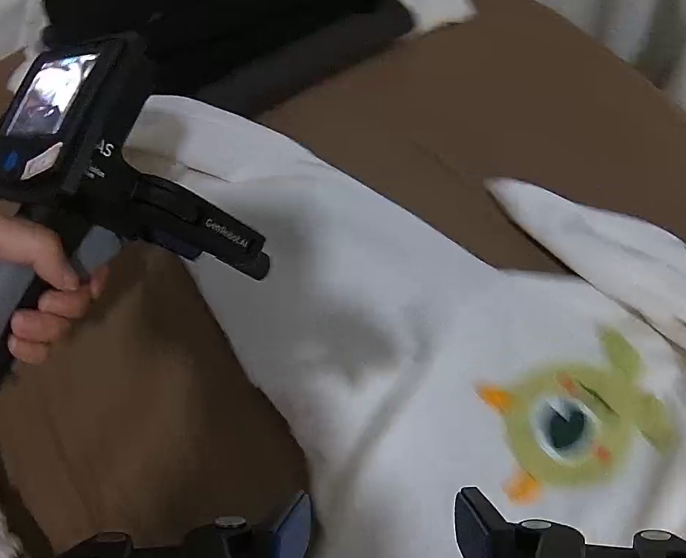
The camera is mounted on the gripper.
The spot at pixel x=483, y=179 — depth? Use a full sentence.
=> The distance between the lens and the spot at pixel x=483, y=179 is 44.7 cm.
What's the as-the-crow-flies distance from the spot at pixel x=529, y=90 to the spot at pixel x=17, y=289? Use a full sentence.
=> Between the spot at pixel x=529, y=90 and the spot at pixel x=17, y=289, the distance is 48.8 cm.
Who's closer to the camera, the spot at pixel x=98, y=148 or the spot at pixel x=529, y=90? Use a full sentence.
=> In the comparison between the spot at pixel x=98, y=148 and the spot at pixel x=529, y=90, the closer to the camera is the spot at pixel x=98, y=148.
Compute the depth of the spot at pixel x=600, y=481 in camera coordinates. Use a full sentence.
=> The camera is separated from the spot at pixel x=600, y=481 by 31.1 cm.
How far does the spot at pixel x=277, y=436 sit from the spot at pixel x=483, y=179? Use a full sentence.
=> The real-world distance between the spot at pixel x=483, y=179 and the spot at pixel x=277, y=436 is approximately 26.7 cm.
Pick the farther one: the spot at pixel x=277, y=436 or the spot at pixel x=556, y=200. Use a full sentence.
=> Of the spot at pixel x=277, y=436 and the spot at pixel x=556, y=200, the more remote from the camera is the spot at pixel x=556, y=200.
